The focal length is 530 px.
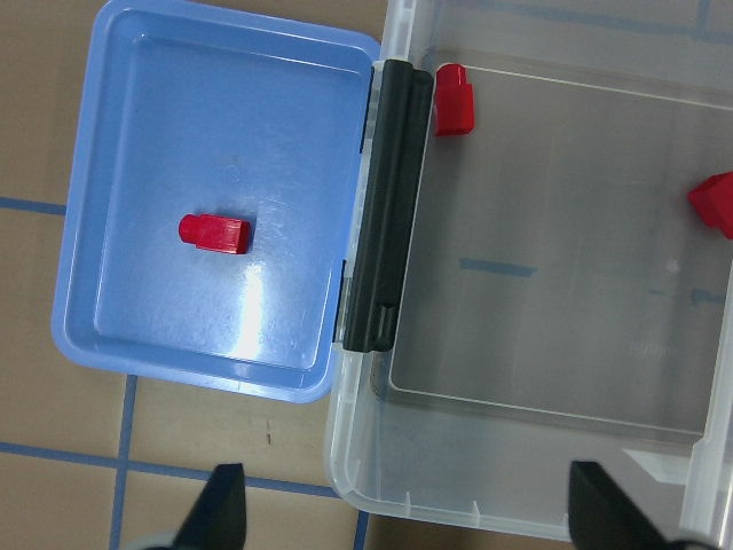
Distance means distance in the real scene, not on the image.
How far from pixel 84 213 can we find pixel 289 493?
1.060ft

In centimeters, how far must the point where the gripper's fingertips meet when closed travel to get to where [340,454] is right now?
18.6

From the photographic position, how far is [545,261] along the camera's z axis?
49.9 centimetres

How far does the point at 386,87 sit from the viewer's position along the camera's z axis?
0.321 meters

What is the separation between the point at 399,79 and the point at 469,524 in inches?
10.99

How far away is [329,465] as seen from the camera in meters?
0.340

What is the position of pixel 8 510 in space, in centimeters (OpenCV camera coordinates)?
(-35.4, 23.0, 51.4)

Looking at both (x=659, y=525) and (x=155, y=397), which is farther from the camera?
(x=155, y=397)

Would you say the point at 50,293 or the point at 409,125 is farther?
the point at 50,293

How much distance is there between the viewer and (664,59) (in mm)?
490

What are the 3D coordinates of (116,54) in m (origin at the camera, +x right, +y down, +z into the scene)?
(-0.231, -0.199, 0.478)

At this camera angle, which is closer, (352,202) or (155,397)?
(352,202)

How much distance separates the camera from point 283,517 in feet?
1.683

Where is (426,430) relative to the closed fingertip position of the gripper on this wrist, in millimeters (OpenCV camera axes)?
(37, 79, 308)

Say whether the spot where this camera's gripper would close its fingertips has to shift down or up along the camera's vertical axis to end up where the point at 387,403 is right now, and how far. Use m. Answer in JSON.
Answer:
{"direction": "down", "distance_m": 0.065}

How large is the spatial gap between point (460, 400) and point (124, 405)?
0.322 metres

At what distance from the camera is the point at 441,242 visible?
0.498 meters

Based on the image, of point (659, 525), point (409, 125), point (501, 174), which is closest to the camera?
point (409, 125)

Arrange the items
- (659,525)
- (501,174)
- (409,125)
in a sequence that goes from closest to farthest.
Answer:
1. (409,125)
2. (659,525)
3. (501,174)

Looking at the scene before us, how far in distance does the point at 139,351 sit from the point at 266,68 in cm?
28.9

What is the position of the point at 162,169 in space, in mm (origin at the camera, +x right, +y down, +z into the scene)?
(-196, -99, 497)

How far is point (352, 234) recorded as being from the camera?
339 millimetres

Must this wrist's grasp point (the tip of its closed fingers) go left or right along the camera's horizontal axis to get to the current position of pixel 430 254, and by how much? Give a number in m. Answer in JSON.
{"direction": "right", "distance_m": 0.043}

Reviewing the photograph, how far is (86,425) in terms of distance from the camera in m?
0.509

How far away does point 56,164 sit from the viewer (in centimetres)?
49.8

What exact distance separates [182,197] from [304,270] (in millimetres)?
133

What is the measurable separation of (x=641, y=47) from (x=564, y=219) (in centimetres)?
17.4
